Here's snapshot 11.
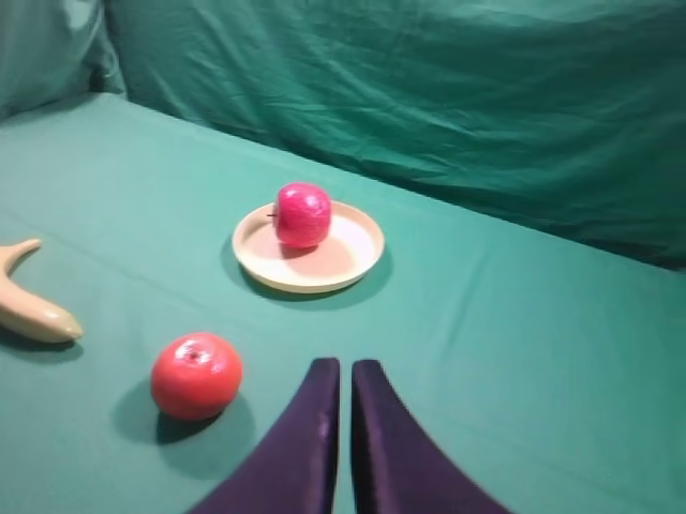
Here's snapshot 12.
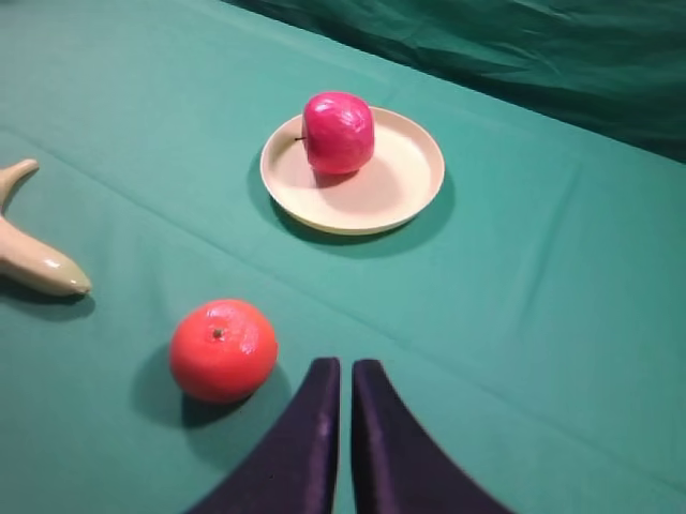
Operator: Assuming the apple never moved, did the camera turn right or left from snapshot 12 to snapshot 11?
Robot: Right
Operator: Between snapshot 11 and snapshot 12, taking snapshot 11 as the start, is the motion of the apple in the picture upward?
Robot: Yes
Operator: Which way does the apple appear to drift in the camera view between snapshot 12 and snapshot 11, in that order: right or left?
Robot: Left
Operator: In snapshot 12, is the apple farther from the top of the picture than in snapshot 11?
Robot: No
